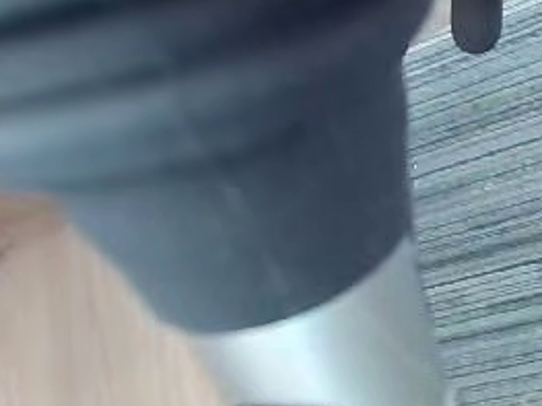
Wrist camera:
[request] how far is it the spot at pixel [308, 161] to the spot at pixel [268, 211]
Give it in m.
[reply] 0.005 m.
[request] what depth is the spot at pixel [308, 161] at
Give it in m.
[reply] 0.044 m.
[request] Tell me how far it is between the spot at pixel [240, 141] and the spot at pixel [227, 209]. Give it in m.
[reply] 0.005 m.
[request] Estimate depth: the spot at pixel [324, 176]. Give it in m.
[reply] 0.045 m.
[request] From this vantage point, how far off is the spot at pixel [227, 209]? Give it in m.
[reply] 0.045 m.
